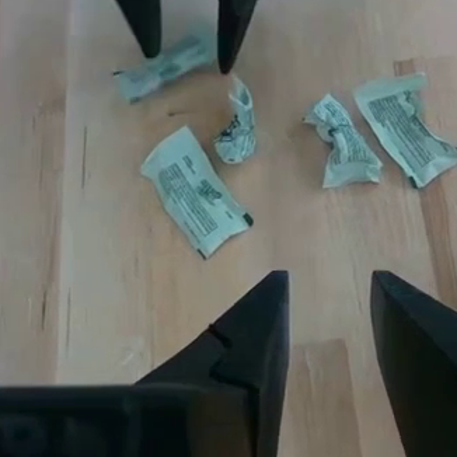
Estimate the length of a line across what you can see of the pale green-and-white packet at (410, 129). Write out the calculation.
Physical size ≈ 5.4 cm
Opposite edges: (385, 79), (434, 177)
Size in pixels = √((434 − 385)² + (177 − 79)²) = 110 px
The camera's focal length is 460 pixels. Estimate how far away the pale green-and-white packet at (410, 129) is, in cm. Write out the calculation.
Depth = focal length × physical size / size in pixels = 460 × 5.4 / 110 = 22.6 cm
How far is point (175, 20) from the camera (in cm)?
25.3
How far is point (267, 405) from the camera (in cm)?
6.7
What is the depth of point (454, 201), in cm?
21.2
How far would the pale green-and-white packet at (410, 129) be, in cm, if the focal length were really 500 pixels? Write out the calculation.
Depth = focal length × physical size / size in pixels = 500 × 5.4 / 110 = 24.5 cm
